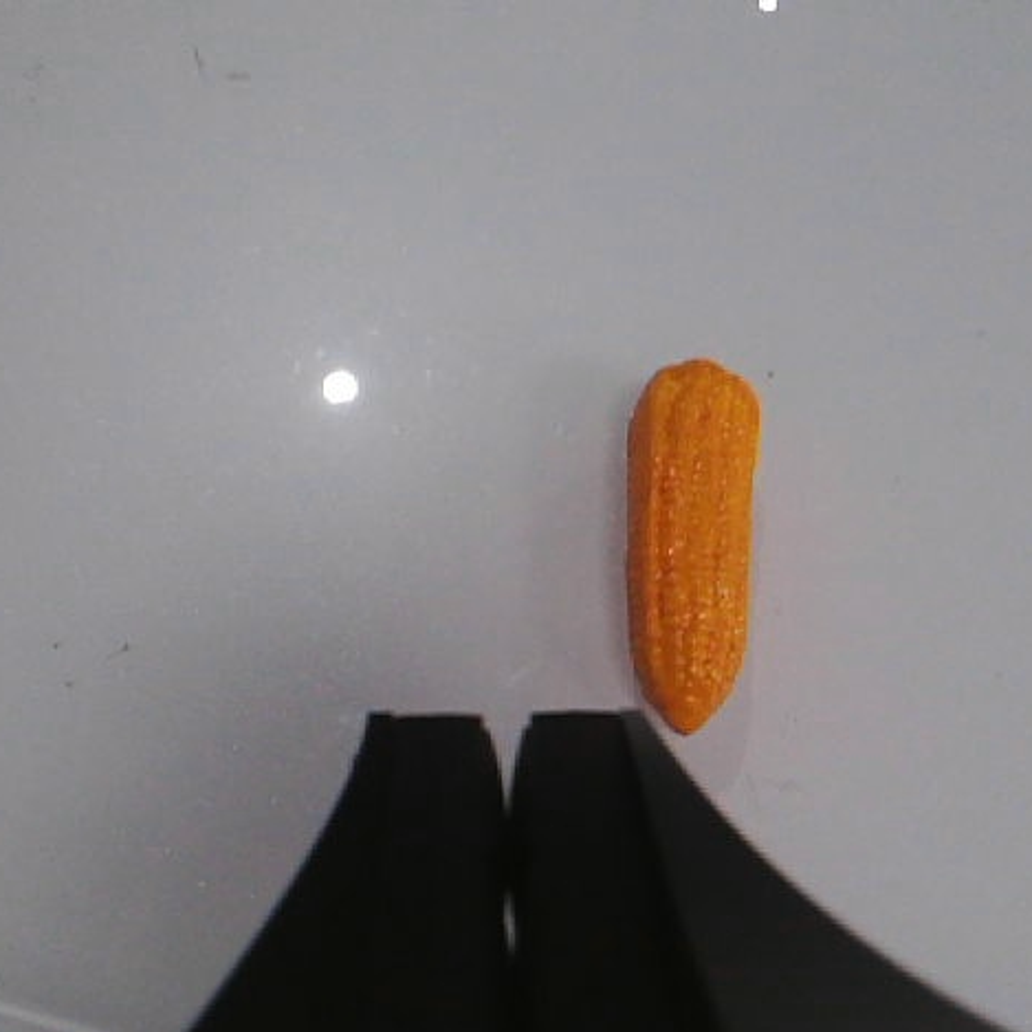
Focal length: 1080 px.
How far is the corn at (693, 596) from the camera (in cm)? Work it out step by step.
Physical size ~ 13.2 cm
Opposite edges: (693, 361), (693, 731)
Apparent size = 731 - 361 = 370 px
Depth = focal length * physical size / apparent size = 1080 * 13.2 / 370 = 38.5 cm
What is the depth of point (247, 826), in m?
0.35
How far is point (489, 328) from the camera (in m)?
0.45
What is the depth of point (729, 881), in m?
0.08
